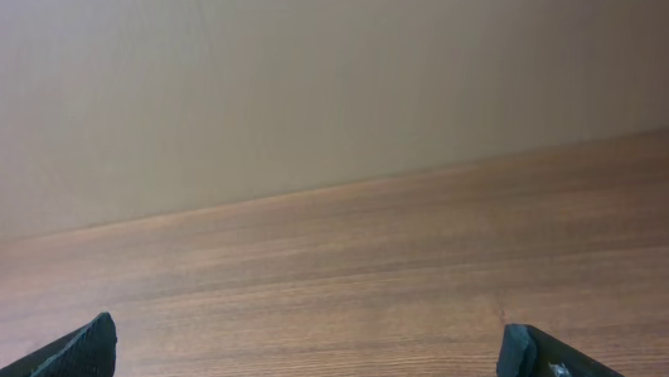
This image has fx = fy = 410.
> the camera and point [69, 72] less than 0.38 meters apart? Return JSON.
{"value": false}
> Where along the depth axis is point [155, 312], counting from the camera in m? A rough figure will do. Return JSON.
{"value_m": 0.44}
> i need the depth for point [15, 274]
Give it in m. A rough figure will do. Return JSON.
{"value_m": 0.59}
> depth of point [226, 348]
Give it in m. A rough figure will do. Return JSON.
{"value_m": 0.36}
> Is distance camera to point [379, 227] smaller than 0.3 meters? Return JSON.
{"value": false}
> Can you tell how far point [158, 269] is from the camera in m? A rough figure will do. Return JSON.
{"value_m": 0.52}
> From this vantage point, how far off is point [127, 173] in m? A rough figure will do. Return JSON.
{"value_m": 0.66}
